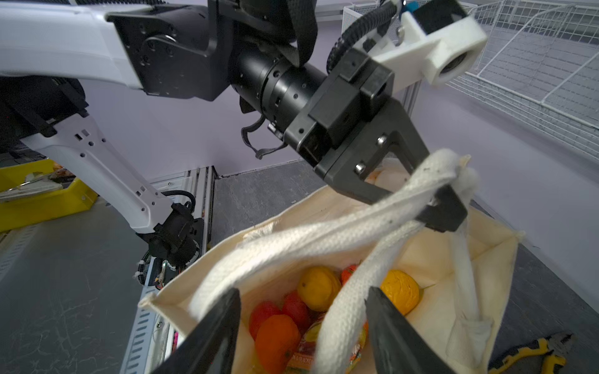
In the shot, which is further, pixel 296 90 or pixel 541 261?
pixel 541 261

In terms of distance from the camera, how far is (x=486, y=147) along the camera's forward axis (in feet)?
1.795

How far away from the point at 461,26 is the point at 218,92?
0.594ft

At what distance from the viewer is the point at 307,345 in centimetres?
29.7

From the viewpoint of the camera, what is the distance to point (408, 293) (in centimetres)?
32.2

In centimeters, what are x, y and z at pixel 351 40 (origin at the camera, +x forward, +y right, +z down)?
(13.6, 3.2, -8.5)

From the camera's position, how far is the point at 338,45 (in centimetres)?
13.5

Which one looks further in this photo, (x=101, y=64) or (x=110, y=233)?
(x=110, y=233)

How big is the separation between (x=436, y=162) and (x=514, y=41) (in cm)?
56.1

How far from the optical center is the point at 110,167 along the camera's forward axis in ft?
1.017

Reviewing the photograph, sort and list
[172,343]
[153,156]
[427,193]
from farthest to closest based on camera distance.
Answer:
[153,156]
[172,343]
[427,193]

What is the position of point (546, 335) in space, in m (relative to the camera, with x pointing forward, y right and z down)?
(0.361, 0.421, 0.252)

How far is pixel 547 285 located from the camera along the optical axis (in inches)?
16.34

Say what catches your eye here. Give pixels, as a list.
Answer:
- rope handle [323,231]
- strand [345,308]

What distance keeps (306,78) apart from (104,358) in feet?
1.824

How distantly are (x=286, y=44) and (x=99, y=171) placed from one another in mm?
324

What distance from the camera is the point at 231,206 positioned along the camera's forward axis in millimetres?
610

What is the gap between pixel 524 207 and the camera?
48.9 centimetres
